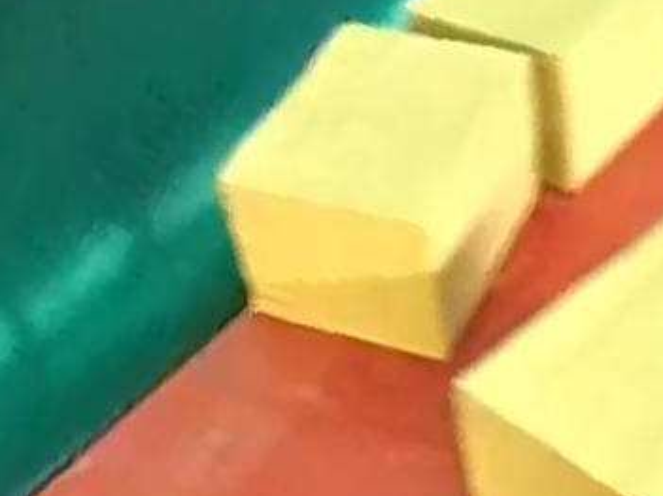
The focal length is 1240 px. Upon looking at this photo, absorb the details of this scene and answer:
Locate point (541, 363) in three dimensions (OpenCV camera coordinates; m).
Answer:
(0.089, 0.049, 0.520)

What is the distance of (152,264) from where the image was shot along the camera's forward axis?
1.807 metres

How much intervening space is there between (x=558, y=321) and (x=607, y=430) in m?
0.060

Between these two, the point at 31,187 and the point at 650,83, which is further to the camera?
the point at 31,187

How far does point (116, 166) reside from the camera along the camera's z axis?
68.68 inches

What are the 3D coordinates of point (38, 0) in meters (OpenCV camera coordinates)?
(-0.364, -0.308, 1.585)

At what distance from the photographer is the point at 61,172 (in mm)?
1693

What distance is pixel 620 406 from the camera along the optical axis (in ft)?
1.648

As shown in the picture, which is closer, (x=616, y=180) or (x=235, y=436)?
(x=235, y=436)

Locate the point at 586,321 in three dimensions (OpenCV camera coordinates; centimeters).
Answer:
(11.1, 3.2, 53.3)

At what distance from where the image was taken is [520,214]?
76.0 cm

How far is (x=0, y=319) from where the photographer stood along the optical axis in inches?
65.96

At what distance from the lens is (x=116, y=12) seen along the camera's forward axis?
1.678 metres

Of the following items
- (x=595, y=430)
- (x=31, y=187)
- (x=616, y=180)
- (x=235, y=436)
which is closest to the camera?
(x=595, y=430)

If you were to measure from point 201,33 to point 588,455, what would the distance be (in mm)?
1320

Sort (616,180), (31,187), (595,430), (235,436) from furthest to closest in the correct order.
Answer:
(31,187) > (616,180) > (235,436) > (595,430)

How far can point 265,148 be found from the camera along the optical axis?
680mm

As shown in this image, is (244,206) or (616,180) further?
(616,180)

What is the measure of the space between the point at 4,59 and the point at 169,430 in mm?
1038

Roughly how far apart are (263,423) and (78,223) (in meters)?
1.150

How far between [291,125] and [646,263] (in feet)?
0.750

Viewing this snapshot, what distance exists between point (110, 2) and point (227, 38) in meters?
0.167

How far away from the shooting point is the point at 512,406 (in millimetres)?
506
